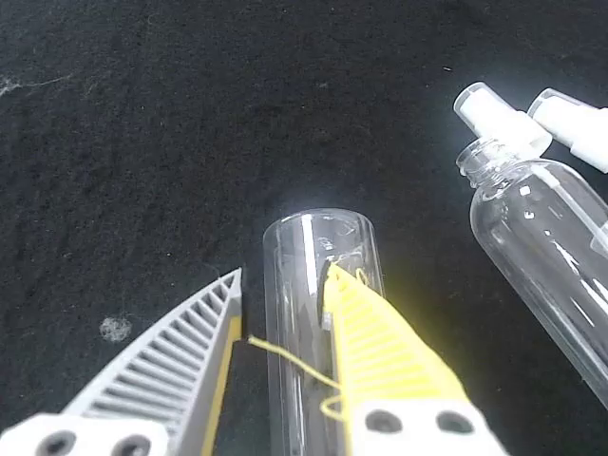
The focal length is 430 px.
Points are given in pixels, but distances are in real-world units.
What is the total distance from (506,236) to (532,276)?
18 millimetres

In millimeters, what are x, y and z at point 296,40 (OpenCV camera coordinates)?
(3, -103, 246)

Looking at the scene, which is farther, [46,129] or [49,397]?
[46,129]

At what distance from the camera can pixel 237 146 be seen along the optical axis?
210 mm

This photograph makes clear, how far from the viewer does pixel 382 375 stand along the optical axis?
0.09 metres

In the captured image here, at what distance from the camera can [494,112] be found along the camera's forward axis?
19.9 cm

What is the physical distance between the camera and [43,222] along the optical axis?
0.621 ft

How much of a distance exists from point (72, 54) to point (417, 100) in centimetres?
18.8

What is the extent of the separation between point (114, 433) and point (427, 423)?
5.3cm

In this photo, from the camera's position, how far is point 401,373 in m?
0.09

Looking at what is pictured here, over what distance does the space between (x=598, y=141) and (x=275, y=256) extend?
0.464 ft

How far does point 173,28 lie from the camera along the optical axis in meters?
0.25

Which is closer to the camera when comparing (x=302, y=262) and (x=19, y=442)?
(x=19, y=442)

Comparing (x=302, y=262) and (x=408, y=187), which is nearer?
(x=302, y=262)

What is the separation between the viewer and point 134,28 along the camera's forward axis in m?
0.25

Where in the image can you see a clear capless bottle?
[318, 314]

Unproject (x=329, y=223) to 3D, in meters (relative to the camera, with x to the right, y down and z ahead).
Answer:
(0.013, 0.001, 0.147)

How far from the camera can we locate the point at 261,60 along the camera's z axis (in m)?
0.24
